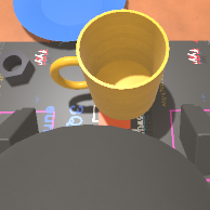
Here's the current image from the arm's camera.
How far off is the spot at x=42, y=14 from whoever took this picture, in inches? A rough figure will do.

Close to 15 in.

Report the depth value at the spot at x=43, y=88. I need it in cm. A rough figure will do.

Estimated at 34 cm.

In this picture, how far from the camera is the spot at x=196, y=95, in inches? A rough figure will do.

Estimated at 12 in.

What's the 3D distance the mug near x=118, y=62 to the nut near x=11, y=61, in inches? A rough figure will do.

roughly 6 in

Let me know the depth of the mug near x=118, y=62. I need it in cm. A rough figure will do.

The camera is 34 cm from the mug near x=118, y=62.

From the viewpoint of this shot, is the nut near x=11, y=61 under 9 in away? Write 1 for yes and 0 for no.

0

